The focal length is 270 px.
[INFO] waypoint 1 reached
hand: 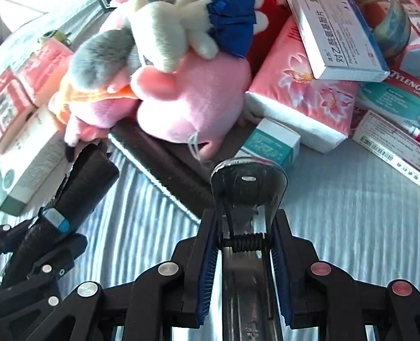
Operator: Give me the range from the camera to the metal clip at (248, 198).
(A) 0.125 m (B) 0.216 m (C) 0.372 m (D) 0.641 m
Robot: A
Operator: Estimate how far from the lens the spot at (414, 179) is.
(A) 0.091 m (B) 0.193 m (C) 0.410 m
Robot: B
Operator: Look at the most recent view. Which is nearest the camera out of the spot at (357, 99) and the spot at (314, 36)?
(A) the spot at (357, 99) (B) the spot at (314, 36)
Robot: B
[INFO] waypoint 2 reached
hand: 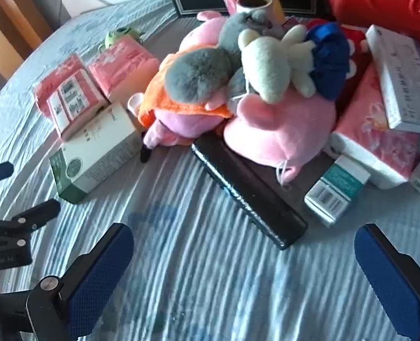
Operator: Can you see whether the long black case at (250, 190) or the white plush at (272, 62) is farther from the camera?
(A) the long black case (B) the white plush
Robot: A
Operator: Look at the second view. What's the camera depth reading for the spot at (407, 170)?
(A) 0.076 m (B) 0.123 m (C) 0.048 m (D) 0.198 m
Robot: D
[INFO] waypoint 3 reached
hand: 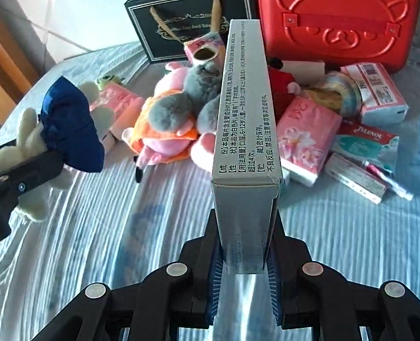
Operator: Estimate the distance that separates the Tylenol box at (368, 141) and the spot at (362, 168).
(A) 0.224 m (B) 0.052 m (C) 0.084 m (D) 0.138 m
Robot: B
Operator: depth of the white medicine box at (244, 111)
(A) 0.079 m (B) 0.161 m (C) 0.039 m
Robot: A
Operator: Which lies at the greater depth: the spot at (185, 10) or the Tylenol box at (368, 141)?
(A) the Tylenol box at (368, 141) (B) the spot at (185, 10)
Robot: B
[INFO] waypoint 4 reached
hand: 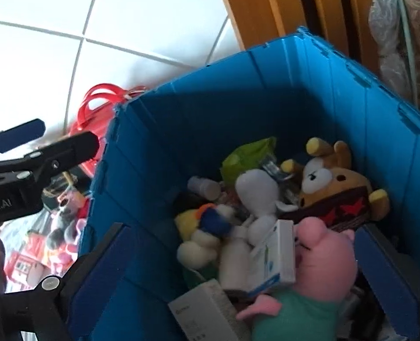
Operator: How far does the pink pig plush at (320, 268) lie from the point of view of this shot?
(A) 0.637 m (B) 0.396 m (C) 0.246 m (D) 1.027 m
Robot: C
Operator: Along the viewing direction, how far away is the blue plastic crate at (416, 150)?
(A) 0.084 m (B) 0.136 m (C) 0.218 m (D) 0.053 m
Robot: C
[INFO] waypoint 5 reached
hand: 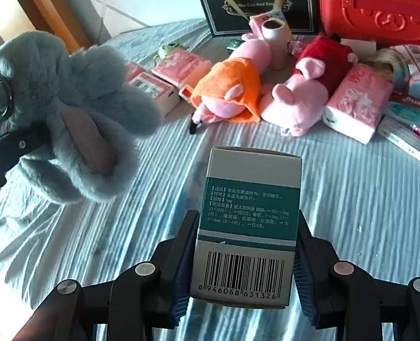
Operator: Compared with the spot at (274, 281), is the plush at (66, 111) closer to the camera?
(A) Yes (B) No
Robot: B
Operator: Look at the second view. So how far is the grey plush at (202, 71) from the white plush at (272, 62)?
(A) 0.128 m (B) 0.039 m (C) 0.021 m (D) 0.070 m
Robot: D
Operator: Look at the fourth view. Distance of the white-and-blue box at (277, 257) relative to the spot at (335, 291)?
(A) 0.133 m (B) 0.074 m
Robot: B
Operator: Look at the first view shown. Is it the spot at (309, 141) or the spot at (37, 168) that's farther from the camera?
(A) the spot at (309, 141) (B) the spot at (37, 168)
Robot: B
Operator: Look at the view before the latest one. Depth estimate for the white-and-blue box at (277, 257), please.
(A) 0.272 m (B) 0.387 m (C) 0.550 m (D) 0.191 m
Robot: A
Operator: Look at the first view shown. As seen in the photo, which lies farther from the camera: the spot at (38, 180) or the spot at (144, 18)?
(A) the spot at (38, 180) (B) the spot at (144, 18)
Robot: A
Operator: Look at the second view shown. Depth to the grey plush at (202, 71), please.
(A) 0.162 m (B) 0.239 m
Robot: B
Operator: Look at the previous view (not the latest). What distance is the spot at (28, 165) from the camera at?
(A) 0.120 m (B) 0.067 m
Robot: A
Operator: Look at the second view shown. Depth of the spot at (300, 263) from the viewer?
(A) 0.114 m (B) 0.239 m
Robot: B
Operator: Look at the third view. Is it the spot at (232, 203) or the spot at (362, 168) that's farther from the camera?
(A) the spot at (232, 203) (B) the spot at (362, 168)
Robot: B
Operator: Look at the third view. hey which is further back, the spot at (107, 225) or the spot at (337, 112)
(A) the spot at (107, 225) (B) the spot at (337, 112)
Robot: A
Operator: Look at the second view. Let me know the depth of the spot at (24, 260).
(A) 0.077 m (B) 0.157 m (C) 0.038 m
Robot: B
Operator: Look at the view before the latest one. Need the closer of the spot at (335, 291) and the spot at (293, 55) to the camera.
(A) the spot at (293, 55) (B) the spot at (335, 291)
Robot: B
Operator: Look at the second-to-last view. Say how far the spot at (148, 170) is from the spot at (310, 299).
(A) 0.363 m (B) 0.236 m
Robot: A
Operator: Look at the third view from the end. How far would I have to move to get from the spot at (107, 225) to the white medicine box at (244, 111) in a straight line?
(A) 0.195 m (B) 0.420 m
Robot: B
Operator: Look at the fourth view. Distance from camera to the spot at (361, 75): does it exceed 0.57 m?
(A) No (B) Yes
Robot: A
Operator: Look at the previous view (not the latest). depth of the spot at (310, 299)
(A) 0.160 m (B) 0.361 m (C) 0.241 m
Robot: C
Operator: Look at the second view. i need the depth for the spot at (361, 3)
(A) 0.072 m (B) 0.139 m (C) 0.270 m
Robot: C
